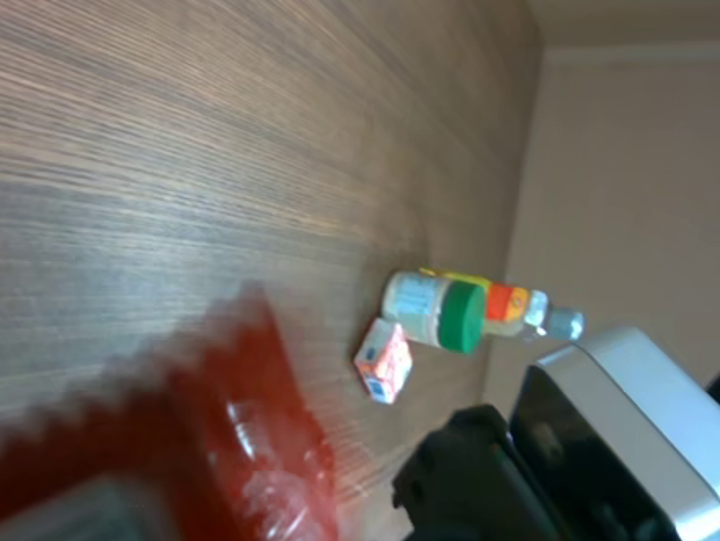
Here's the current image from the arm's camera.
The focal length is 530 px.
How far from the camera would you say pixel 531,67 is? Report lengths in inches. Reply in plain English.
The z-distance from the camera to pixel 531,67 is 33.6 inches.
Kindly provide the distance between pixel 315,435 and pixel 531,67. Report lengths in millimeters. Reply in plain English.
The segment joining pixel 315,435 and pixel 531,67 has a length of 685 millimeters.
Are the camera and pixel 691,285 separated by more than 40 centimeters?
Yes
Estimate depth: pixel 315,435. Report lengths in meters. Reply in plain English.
Measured from the camera, pixel 315,435 is 0.440 meters away.
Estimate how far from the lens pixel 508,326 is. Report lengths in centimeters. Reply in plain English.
Looking through the camera, pixel 508,326 is about 54.6 centimeters away.
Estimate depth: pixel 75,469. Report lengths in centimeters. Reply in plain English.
Pixel 75,469 lies at roughly 23.9 centimeters from the camera.
